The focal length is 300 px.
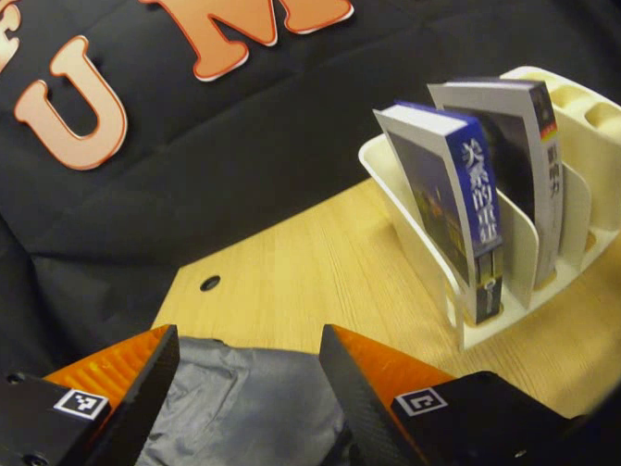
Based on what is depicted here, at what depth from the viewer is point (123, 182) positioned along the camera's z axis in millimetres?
614

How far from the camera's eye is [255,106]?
574mm

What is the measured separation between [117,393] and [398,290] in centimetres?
34.1

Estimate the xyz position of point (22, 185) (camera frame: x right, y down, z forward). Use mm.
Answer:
(-807, -134, 535)

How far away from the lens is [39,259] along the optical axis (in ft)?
2.153

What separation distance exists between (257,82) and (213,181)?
281mm

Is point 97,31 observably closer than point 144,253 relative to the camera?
Yes

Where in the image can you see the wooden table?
[319,272]

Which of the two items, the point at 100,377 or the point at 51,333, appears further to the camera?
the point at 51,333

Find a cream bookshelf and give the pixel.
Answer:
(579, 170)

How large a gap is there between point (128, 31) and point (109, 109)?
215 mm

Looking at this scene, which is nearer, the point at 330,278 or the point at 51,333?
the point at 330,278

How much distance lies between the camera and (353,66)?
1.821 ft

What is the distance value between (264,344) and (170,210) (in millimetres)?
483

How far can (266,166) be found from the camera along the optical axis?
66.5cm

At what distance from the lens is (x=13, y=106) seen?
0.405m

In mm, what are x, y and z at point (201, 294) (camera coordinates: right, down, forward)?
(-218, 147, 568)

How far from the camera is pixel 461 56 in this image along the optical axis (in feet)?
1.858

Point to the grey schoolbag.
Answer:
(246,440)

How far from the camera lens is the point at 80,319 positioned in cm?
75.5
